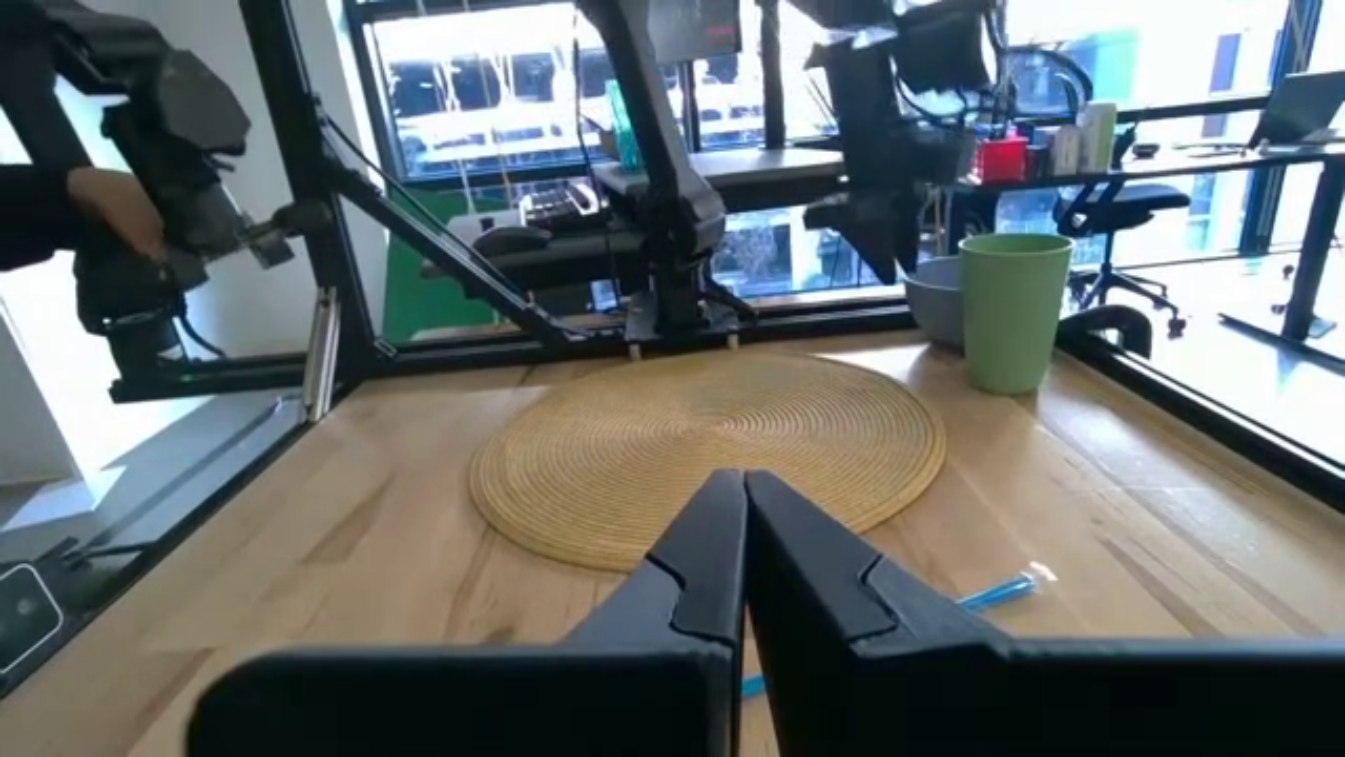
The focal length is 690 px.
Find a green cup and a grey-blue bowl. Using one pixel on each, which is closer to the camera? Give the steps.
Green cup: at (1016, 263), depth ≈ 52.1 cm
Grey-blue bowl: at (936, 282), depth ≈ 68.9 cm
Depths: 52.1 < 68.9
Answer: green cup
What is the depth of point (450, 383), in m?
0.72
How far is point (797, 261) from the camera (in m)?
3.33
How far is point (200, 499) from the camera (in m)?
0.51
